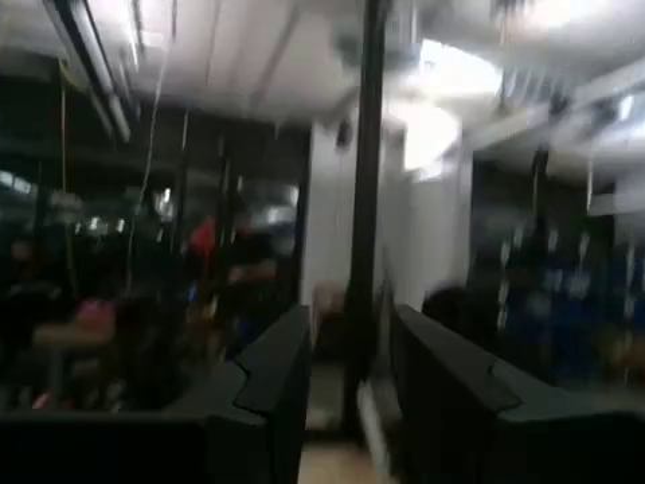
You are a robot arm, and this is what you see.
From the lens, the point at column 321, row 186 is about 4.0m away.
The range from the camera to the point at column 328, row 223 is 4.0m.
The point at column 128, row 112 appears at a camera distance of 3.8m.
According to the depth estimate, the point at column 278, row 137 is 4.1m from the camera.
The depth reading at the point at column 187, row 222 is 3.8m.
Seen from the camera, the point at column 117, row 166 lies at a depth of 3.7m.
